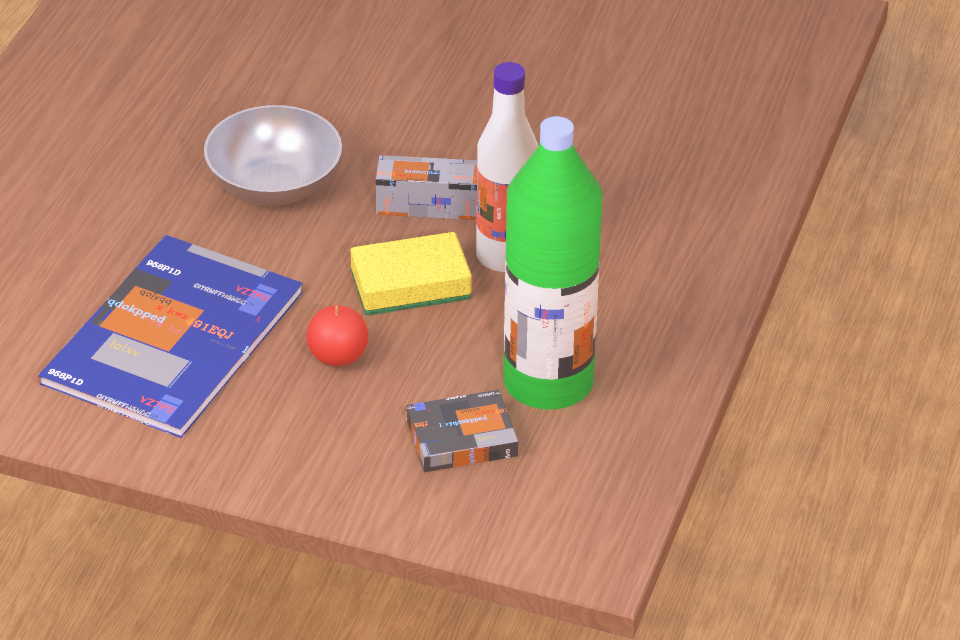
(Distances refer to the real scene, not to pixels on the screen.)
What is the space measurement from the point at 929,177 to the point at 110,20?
4.986 ft

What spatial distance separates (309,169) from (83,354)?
35.8 cm

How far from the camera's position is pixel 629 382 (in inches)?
113.58

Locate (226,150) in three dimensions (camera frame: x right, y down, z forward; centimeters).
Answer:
(-26.5, -17.7, 310.6)

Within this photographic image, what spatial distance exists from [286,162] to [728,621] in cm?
96.3

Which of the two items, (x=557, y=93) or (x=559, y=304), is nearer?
(x=559, y=304)

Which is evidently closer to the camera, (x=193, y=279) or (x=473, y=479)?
(x=473, y=479)

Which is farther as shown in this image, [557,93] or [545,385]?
[557,93]

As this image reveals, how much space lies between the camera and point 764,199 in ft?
10.143

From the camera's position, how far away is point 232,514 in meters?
2.751

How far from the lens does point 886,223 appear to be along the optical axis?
169.39 inches

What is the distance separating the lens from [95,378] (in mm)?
2864

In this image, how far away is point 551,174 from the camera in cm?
268.8

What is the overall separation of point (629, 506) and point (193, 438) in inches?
16.51

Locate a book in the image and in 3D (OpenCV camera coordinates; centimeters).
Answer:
(171,335), at (-30.2, 1.5, 291.1)

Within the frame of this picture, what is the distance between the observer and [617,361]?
9.537ft

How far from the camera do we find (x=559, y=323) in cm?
278.1

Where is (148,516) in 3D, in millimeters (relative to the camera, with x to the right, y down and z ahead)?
(-429, 254, 3854)
